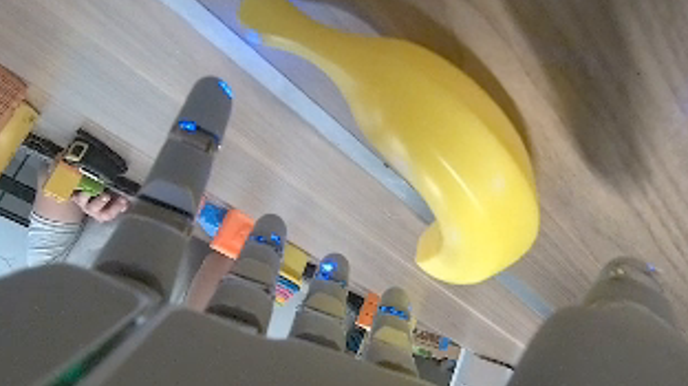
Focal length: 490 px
Prompt: Find the depth of point (146, 65). Roughly is fine.
Response: 26 cm

Prompt: What's the distance to point (437, 267) from the camera position? Roughly is fine.
Response: 21 cm

Prompt: Which of these is closer to the viewer: point (287, 157) or point (468, 126)?
Response: point (468, 126)

Prompt: How far into the scene is point (492, 325), counting from the camera? Roughly is fine.
Response: 45 cm

Prompt: Point (16, 186) and point (466, 131): which is further from the camera?
Response: point (16, 186)

